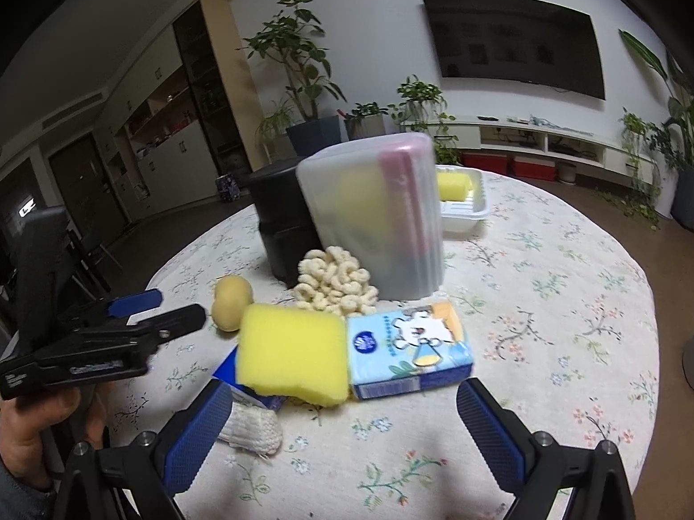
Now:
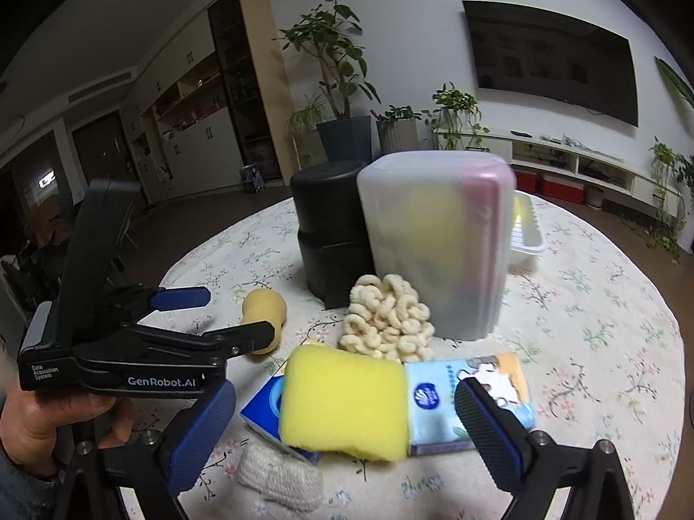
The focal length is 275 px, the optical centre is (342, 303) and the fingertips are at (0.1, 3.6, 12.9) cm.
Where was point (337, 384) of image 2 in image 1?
[280, 332]
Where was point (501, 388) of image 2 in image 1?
[435, 330]
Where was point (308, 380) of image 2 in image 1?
[255, 332]
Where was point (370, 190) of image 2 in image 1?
[307, 177]
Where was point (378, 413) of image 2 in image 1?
[319, 355]
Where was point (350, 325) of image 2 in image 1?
[301, 294]
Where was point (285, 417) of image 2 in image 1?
[238, 367]
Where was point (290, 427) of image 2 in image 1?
[243, 375]
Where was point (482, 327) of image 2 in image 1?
[424, 286]
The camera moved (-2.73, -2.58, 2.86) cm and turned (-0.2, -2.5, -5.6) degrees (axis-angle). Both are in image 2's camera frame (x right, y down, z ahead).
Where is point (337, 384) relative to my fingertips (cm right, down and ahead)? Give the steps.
Same point in image 1: (280, 332)
Lens distortion: small
Without the rotation = (280, 332) rotated by (0.2, 2.5, 5.6) degrees = (290, 325)
Disparity in y = 325 - 384 = -59 px
Pixels from centre = 325 - 303 = 22 px
Depth = (focal length * move down - pixels from centre * move ahead) / disparity = (275 * (-2.58) - 22 * 2.86) / (-59) = (-709.5 - 62.92) / (-59) = -772.42 / (-59) = 13.1 cm
Right of the camera: about -0.3 cm
Down from the camera: about 4.0 cm
From the fingertips = (right, down, depth) - fingertips = (-0.3, 4.0, 13.1) - (0.1, 3.6, 12.9) = (-0.4, 0.4, 0.2) cm
Would closing now pinch that exact spot? yes
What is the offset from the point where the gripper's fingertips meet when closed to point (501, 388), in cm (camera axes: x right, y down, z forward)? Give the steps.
Same point in image 1: (435, 330)
Lens distortion: too large to triangulate
Estimated depth: about 13.1 cm
Right of the camera: about 9.0 cm
Down from the camera: about 4.8 cm
From the fingertips = (right, down, depth) - fingertips = (9.0, 4.8, 13.1) - (0.1, 3.6, 12.9) = (8.9, 1.2, 0.2) cm
Would closing now pinch that exact spot? no
